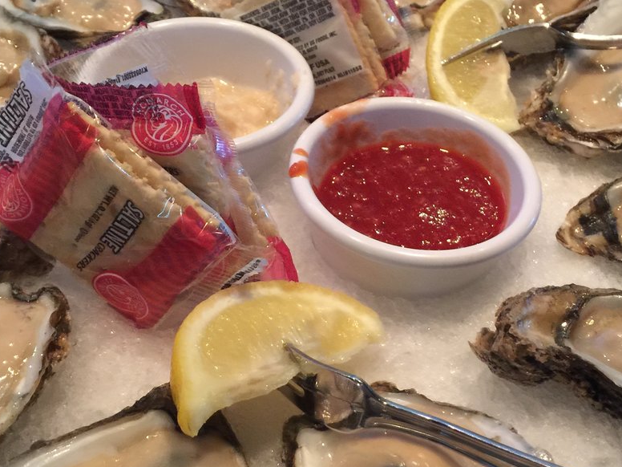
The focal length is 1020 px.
Taking its longest dimension, the ramekin of white sauce near column 227, row 76 measures about 67 mm.
The camera sees the ramekin of cocktail sauce near column 411, row 193 at a depth of 302 mm.
Measured point to point, the ramekin of cocktail sauce near column 411, row 193 and the lemon wedge near column 259, row 342 are 74 mm apart.
